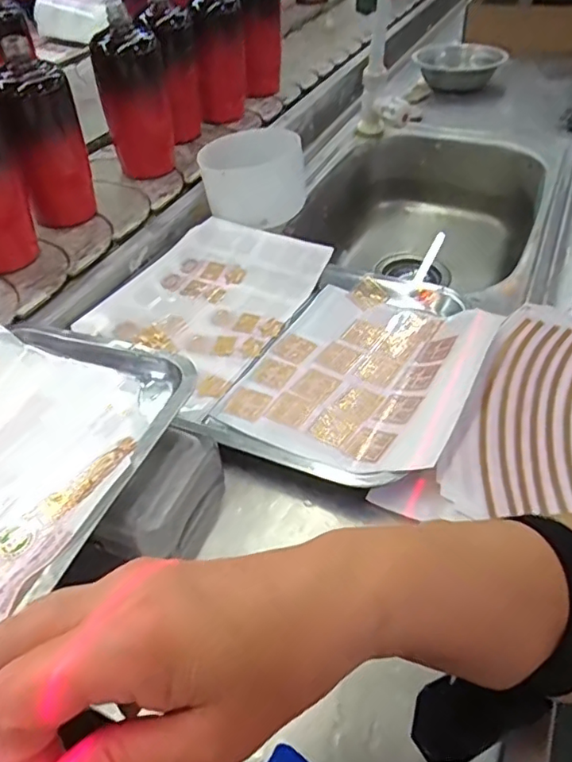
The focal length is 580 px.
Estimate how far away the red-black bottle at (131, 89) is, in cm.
76.3
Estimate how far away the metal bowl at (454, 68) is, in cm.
119.3
